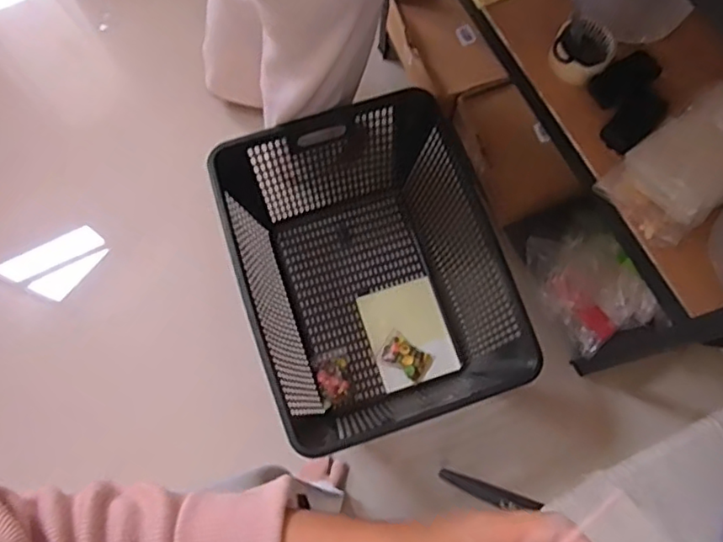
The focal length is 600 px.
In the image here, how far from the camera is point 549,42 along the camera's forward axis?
918 mm

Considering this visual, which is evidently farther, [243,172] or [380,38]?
[380,38]

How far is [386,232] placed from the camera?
1.375 meters

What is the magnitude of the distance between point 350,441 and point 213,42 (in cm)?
88.8

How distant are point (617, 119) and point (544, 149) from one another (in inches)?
11.70

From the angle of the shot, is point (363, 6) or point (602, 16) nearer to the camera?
point (363, 6)

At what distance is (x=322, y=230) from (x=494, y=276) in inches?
17.01

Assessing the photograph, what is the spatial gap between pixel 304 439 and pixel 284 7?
2.501 ft

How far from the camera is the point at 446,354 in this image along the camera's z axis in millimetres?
1284

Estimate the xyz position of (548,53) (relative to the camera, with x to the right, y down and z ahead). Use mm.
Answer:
(287, -334, 918)

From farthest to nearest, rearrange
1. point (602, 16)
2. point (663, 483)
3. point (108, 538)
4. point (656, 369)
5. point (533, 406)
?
point (533, 406) > point (656, 369) > point (602, 16) > point (663, 483) > point (108, 538)

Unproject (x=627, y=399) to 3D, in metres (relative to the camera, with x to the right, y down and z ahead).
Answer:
(0.611, 0.295, 1.372)

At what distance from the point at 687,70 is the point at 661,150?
0.221 m

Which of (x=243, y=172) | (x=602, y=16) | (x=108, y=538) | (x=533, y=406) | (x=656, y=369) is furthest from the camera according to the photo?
(x=533, y=406)

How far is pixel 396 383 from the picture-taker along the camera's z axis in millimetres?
1282

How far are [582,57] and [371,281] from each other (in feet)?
2.126

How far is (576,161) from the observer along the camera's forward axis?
3.017 ft

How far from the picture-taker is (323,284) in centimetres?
135.3

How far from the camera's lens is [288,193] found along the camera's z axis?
1.287 m

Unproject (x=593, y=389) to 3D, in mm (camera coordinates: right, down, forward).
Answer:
(553, 282, 1423)

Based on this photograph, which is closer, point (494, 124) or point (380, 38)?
point (494, 124)

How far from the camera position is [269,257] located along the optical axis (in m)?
1.253

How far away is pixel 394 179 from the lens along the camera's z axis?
137.3 centimetres
